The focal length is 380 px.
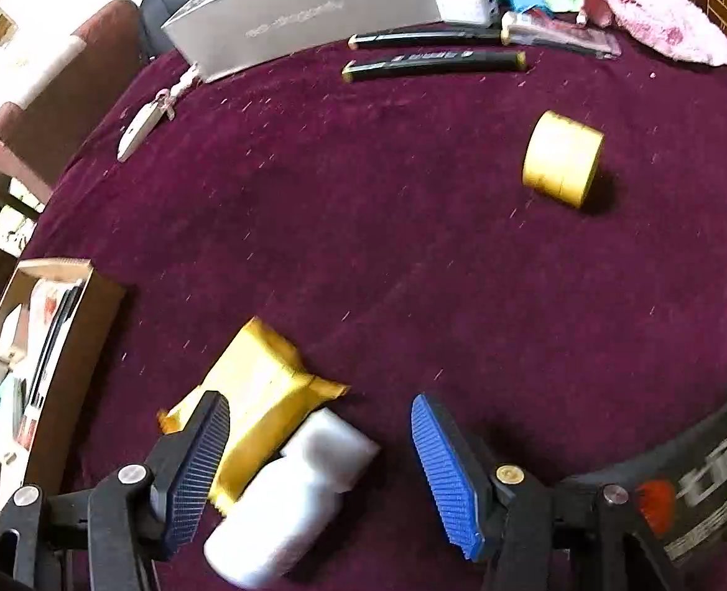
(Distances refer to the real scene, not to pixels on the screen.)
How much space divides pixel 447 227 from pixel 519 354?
0.074 m

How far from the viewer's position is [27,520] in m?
0.043

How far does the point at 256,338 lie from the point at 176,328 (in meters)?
0.086

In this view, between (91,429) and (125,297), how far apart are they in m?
0.104

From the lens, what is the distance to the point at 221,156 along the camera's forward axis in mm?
288

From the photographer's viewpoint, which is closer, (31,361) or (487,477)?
(487,477)

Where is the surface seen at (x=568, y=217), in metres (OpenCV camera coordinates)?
(0.105, -0.039, 0.172)

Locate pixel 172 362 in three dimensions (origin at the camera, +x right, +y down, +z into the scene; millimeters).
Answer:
(-114, 40, 208)

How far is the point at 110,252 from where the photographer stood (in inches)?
11.25

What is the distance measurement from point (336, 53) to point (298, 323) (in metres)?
0.268

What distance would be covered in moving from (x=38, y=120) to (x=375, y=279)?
1.432m

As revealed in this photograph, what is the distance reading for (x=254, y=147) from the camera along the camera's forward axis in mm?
278

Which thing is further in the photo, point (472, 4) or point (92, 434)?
point (472, 4)

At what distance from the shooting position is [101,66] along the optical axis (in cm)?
106.4

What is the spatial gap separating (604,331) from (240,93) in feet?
1.209

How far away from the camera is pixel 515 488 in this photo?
7.1cm

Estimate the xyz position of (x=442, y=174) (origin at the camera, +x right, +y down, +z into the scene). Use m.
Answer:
(0.046, -0.068, 0.208)

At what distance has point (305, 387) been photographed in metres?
0.151

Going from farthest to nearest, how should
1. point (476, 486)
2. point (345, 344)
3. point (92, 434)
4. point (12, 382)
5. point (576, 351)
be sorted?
point (12, 382)
point (92, 434)
point (345, 344)
point (576, 351)
point (476, 486)

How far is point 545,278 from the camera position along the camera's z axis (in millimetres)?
164

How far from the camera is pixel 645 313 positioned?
140 mm

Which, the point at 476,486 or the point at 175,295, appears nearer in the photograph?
the point at 476,486

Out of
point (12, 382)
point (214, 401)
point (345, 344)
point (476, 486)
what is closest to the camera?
point (476, 486)
